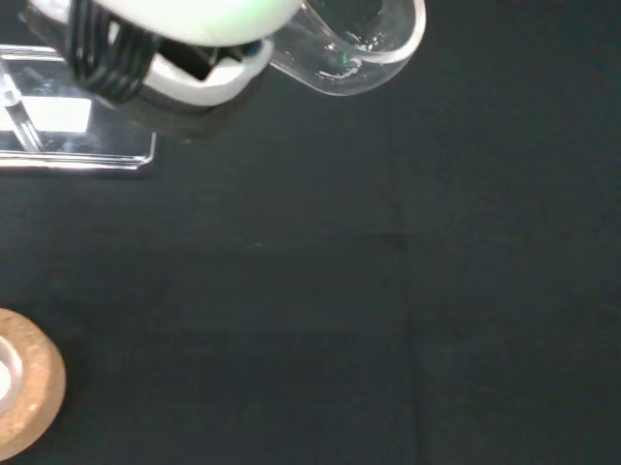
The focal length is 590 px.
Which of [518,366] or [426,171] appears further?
[426,171]

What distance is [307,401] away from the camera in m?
0.356

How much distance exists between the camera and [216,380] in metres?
0.356

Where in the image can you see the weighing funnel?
(362,41)

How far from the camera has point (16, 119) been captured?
0.405 metres

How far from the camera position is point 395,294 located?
391mm

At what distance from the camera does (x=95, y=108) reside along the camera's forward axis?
0.427 metres

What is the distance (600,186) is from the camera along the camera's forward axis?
17.60 inches

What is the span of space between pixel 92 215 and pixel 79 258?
3.1cm

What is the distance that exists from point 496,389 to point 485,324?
4.2 cm

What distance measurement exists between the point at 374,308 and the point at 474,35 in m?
0.264

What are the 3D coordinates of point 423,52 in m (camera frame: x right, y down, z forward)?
(0.090, -0.149, 0.488)

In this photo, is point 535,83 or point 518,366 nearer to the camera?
point 518,366

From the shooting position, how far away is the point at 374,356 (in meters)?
0.372

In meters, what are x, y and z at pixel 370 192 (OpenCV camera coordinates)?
(0.041, -0.030, 0.423)

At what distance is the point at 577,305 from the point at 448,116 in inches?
6.61

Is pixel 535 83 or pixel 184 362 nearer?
pixel 184 362

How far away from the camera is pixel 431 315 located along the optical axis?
38.7 cm
